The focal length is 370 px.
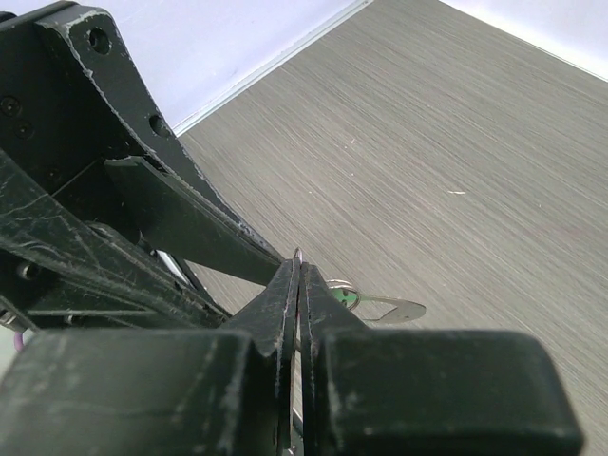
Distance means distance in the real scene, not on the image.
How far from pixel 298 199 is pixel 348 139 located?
13.7 centimetres

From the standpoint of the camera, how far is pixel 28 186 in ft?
0.337

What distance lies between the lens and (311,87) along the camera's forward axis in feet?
2.249

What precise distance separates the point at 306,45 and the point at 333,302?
0.751 m

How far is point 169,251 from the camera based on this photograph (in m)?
0.172

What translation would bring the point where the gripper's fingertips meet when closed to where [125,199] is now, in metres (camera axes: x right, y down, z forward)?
(-0.073, -0.030, 0.007)

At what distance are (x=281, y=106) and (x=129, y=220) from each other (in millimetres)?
553

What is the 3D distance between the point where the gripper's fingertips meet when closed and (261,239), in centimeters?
2.0

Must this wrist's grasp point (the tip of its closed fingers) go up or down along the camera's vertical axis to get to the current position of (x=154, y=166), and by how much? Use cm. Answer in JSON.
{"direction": "up", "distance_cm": 4.0}

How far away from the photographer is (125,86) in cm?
12.8

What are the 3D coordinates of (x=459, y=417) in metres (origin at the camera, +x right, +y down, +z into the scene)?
(0.012, 0.015, 0.029)

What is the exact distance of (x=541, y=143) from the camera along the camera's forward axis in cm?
56.0

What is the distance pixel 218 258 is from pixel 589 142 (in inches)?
24.37

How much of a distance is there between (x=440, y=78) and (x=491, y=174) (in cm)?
21.2

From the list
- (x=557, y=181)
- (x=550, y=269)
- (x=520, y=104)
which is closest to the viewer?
(x=550, y=269)

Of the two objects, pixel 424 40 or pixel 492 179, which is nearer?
pixel 492 179

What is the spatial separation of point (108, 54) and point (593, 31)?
2.433ft

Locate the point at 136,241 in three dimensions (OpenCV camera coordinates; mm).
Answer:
(-79, 7, 174)

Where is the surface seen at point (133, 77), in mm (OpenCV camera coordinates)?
(-61, -53, 131)

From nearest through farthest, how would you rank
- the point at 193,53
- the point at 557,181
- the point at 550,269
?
the point at 550,269
the point at 557,181
the point at 193,53

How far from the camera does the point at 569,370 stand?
0.424 meters

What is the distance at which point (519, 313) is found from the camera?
0.459 metres

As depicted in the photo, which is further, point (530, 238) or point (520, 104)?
point (520, 104)

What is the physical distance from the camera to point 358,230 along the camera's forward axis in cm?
54.2

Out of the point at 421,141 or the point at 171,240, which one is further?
the point at 421,141

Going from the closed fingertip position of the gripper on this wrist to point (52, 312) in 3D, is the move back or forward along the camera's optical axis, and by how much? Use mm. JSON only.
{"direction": "back", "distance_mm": 20}

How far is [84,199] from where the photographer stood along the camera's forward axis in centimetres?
14.5
